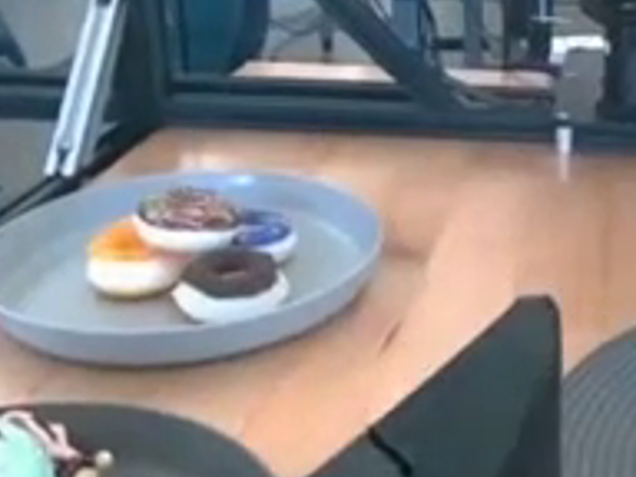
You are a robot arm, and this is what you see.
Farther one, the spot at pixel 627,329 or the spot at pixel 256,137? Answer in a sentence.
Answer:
Measured from the camera, the farther of the spot at pixel 627,329 and the spot at pixel 256,137 is the spot at pixel 256,137.
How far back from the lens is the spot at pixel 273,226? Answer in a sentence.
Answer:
Judging by eye, the spot at pixel 273,226 is 57 centimeters from the camera.
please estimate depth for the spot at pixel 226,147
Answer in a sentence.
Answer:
Judging by eye, the spot at pixel 226,147 is 76 centimeters from the camera.
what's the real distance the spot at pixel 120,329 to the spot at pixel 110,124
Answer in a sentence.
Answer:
The distance of the spot at pixel 120,329 from the spot at pixel 110,124 is about 34 centimeters.
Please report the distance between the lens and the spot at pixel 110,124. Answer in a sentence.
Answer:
The spot at pixel 110,124 lies at roughly 80 centimeters from the camera.
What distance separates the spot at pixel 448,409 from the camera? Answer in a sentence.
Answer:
Along the camera's viewing axis, the spot at pixel 448,409 is 8 centimeters out.
